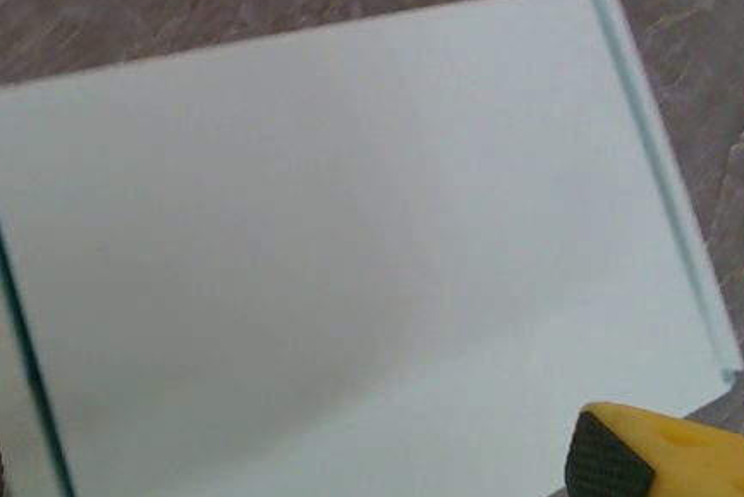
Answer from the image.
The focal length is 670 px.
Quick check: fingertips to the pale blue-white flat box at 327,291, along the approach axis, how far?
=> 33 mm.
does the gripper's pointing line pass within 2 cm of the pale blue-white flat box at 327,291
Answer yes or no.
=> Yes.
